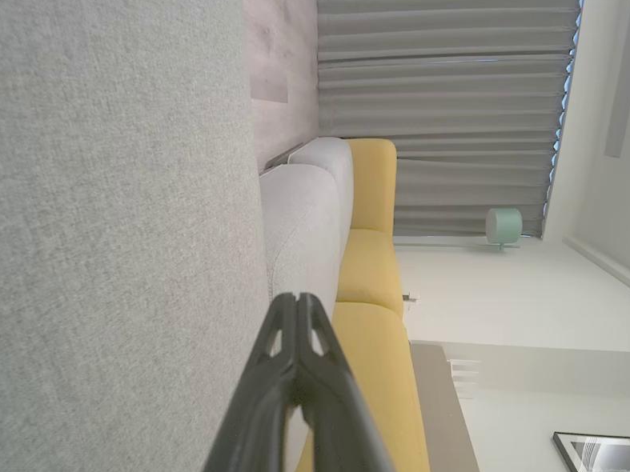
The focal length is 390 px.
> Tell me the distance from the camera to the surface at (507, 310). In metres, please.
2.35 meters
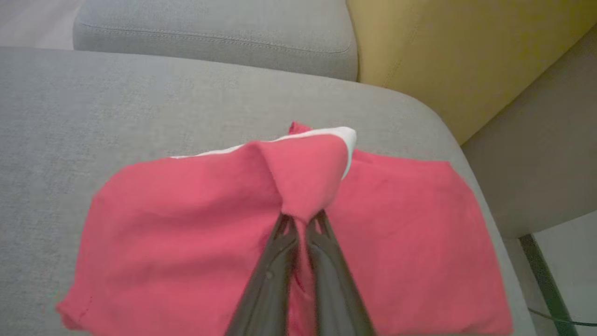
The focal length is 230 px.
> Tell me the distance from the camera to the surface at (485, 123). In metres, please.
0.53 meters
